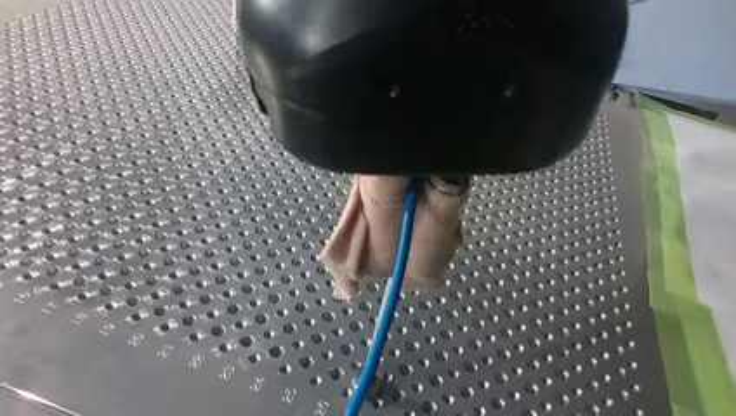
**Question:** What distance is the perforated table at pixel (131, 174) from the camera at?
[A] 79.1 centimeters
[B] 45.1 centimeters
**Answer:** B

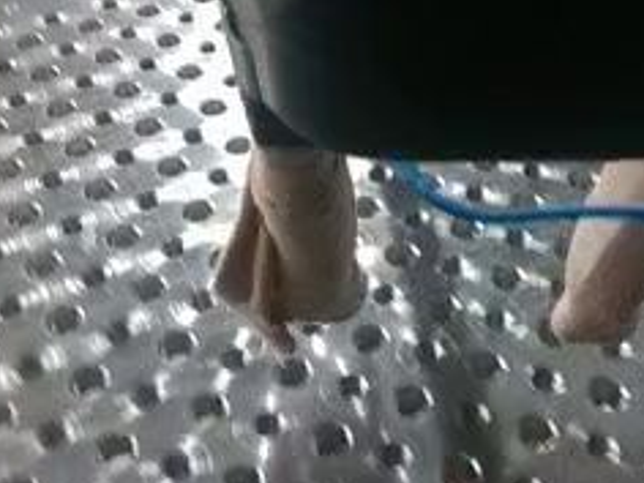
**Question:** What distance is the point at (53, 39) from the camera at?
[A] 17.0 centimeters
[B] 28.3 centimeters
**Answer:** B

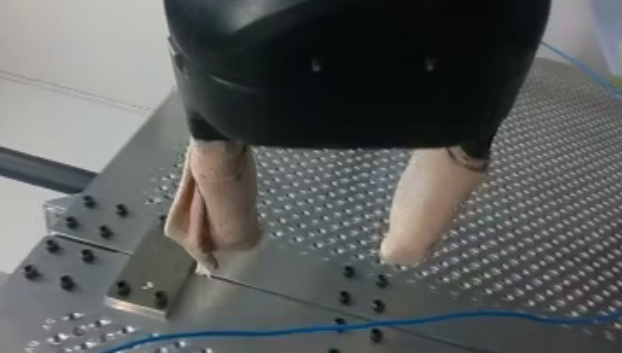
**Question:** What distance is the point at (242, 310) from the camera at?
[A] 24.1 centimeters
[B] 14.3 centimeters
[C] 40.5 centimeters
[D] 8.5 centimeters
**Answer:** C

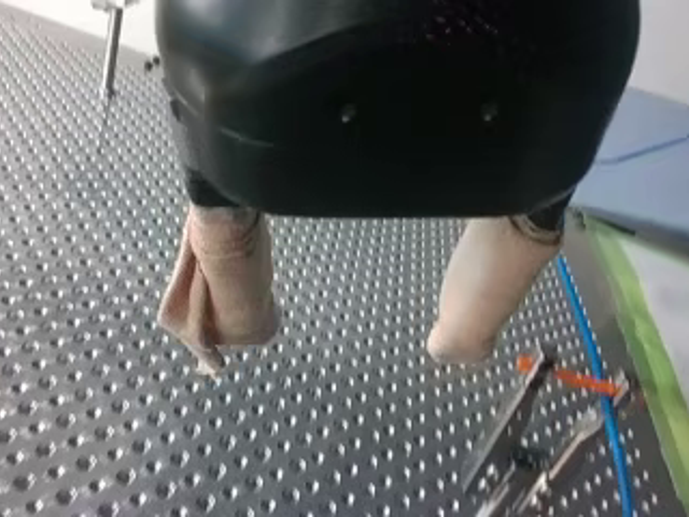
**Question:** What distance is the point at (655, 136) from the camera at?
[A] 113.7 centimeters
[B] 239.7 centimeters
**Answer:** A

